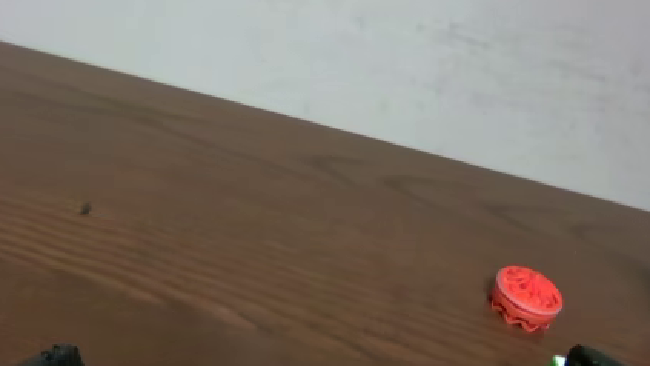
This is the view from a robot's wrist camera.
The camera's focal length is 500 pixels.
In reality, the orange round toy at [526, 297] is 50 mm wide.
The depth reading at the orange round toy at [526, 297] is 377 mm.
